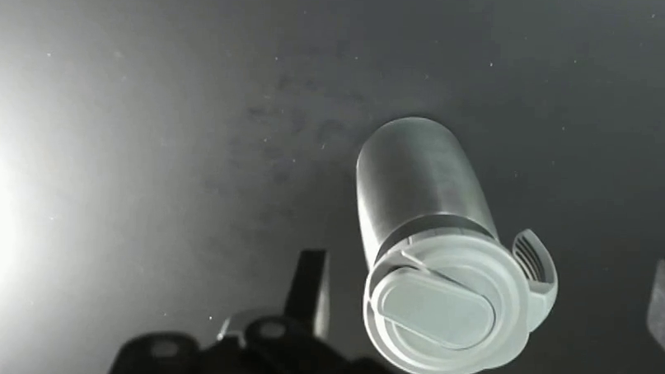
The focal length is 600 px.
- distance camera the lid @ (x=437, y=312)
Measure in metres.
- 0.308 m
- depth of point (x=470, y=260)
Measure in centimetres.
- 29.7 cm
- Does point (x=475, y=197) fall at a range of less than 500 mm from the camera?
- Yes
